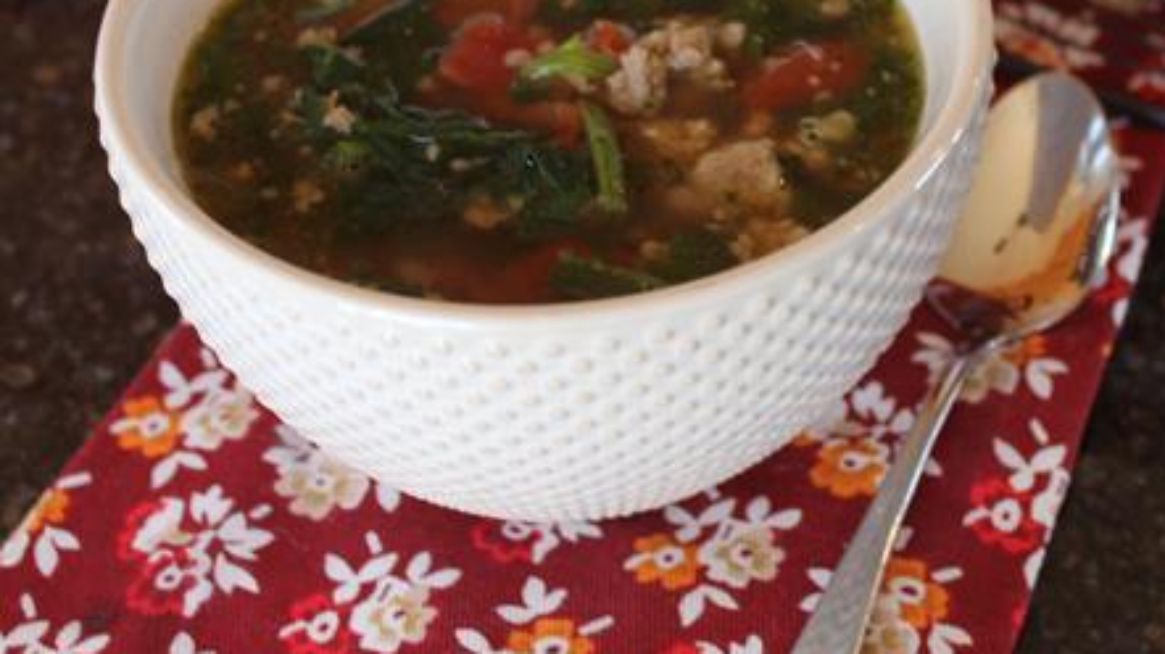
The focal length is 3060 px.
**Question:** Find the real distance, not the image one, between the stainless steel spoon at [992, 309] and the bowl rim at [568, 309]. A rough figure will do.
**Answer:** 13 centimetres

